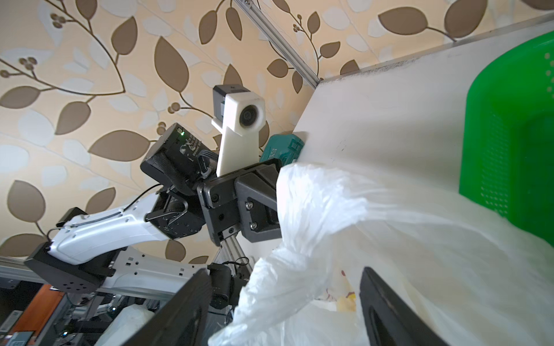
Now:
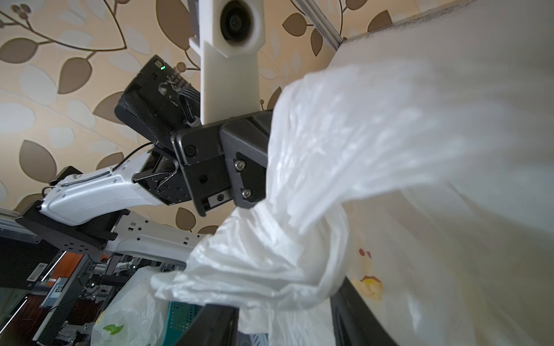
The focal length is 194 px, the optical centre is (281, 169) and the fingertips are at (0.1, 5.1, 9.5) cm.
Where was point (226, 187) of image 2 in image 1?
[236, 222]
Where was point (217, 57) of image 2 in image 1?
[234, 135]
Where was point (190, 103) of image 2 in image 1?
[205, 160]
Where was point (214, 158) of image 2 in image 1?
[230, 201]
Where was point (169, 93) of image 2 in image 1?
[187, 152]
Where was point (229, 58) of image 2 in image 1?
[243, 136]
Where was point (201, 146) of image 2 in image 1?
[222, 194]
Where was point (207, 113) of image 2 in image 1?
[221, 169]
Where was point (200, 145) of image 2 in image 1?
[221, 193]
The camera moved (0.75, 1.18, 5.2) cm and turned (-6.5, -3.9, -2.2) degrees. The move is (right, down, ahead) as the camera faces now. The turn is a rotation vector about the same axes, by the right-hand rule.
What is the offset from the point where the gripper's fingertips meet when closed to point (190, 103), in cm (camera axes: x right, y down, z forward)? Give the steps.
Match in image 1: (205, 160)
Lens distortion: small, but non-square pixels can throw off triangulation
Depth by eye ≈ 19.9 cm
Right of the camera ≈ -9.4 cm
Down from the camera ≈ -6.3 cm
Offset = (right, down, depth) - fingertips = (-9.4, -6.3, 19.9) - (0.1, 5.1, 9.5) = (-9.5, -11.4, 10.4) cm
Would the fingertips close on that exact spot? no
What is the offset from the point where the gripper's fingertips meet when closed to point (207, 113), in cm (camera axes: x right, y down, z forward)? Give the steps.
Match in image 1: (221, 169)
Lens distortion: small, but non-square pixels can throw off triangulation
Depth by eye ≈ 14.3 cm
Right of the camera ≈ -5.5 cm
Down from the camera ≈ -3.9 cm
Offset = (right, down, depth) - fingertips = (-5.5, -3.9, 14.3) - (0.1, 5.1, 9.5) = (-5.6, -9.0, 4.8) cm
Would the fingertips close on that exact spot? no
